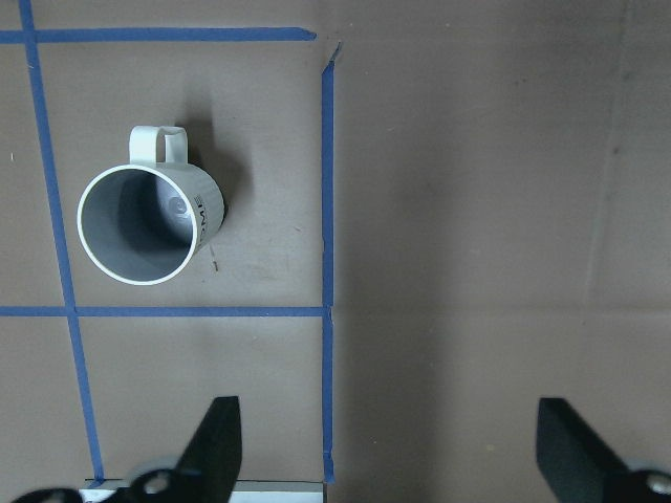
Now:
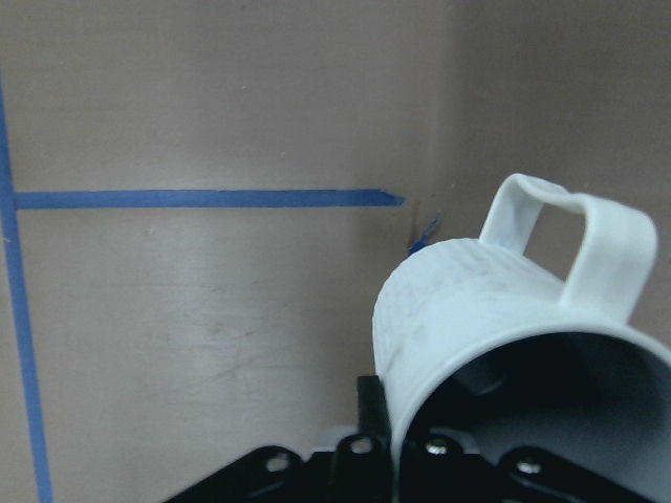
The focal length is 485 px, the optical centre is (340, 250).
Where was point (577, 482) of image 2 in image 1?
on the gripper
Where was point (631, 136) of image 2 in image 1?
out of view
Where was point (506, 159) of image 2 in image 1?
out of view
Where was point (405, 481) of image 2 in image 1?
on the gripper
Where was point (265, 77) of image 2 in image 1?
out of view
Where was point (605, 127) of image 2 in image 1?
out of view
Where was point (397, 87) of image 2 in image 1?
out of view
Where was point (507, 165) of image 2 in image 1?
out of view
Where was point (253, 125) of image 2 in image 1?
out of view
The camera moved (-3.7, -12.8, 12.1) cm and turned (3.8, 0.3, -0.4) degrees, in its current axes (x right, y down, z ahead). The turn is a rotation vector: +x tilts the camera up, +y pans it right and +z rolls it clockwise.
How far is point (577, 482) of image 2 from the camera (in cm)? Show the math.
Match in image 1: it moves with the camera, so can't triangulate
Depth by eye ≈ 9.9 cm
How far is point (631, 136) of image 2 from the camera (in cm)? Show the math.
Match in image 1: out of view, so can't triangulate
Depth by eye ≈ 26.5 cm
